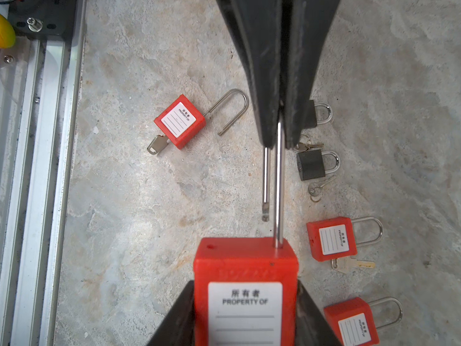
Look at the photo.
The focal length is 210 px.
Trimming the image from the top edge downward, which of the key @ [344, 264] or the black padlock @ [310, 163] stays visible longer?
The key.

If the gripper visits the red padlock @ [331, 237] and then comes home, is the homeward part of the trip rightward as seen from the wrist camera?
No.

In a left-to-right mirrored copy of this picture, which half holds the red padlock @ [331, 237]: left or right?
Left.

Turn this picture through a half turn: is the key @ [344, 264] then on the right or left of it?
Left.

If only the left half of the picture were blacked out, would the black padlock @ [310, 163] be mostly blacked out too?
No.

